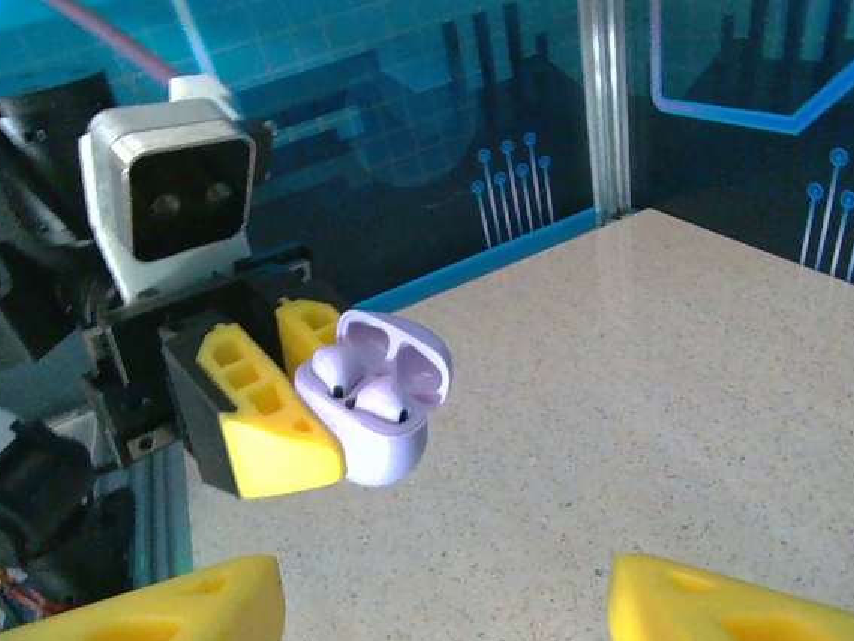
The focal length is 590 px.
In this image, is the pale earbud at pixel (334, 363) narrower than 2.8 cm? yes
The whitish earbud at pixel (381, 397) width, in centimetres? 1.5 cm
